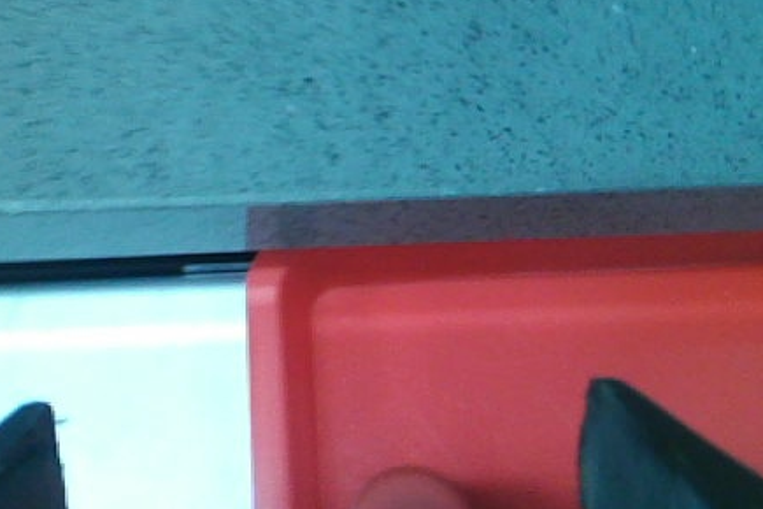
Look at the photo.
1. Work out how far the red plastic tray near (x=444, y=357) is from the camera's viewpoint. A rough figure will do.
34 cm
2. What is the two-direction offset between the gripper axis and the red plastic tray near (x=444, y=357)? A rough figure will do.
5 cm right and 10 cm down
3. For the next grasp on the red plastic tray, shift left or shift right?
right
